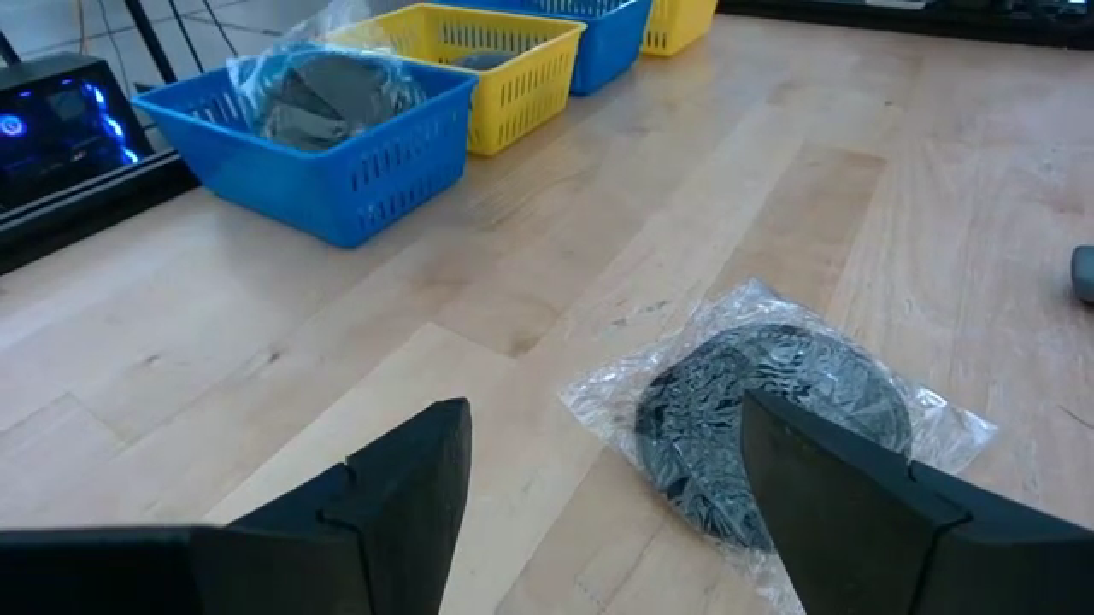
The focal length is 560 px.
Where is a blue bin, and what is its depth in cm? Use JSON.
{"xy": [339, 190], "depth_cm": 24.8}
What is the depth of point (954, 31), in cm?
49.4
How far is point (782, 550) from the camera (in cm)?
9.1
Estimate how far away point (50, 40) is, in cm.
228.3
